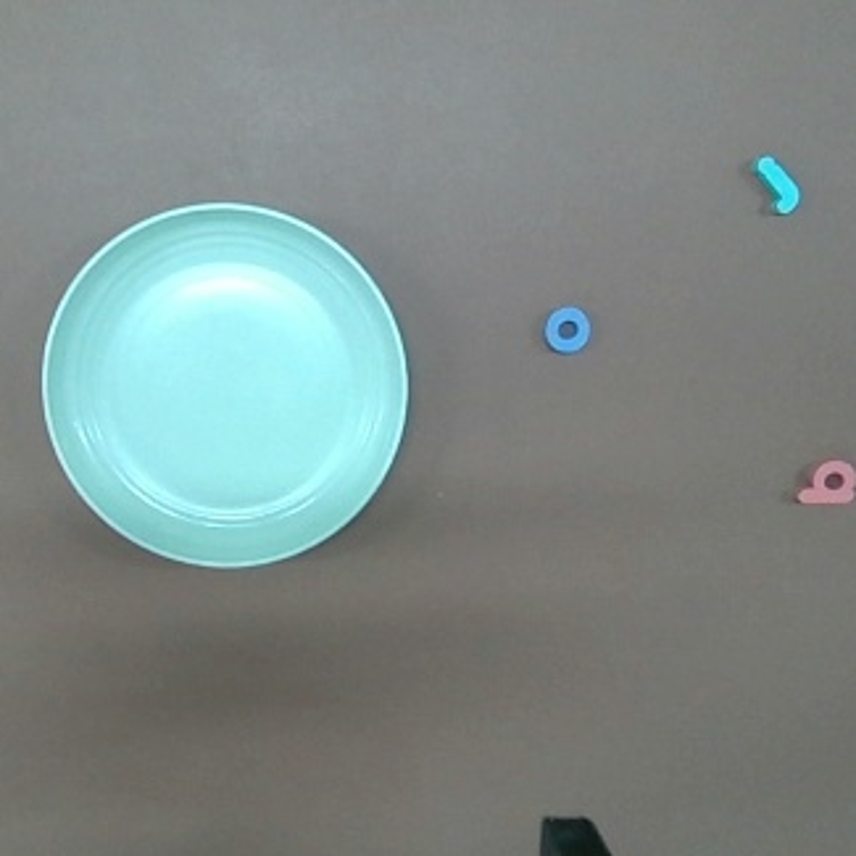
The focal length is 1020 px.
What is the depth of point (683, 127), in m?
0.556
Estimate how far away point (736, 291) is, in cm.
57.0
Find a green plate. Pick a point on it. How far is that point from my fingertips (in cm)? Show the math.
Where the fingertips would meet: at (241, 839), depth: about 16.4 cm
Green plate: at (225, 383), depth: about 57.4 cm
Ahead = object depth - fingertip depth = 57.4 - 16.4 = 41.0 cm
Right of the fingertips: about -3.5 cm
Down from the fingertips: about -10.2 cm
Distance = sqrt(ahead^2 + right^2 + down^2) = sqrt(41.0^2 + (-3.5)^2 + (-10.2)^2) = 42.4 cm
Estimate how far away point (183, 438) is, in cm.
57.8
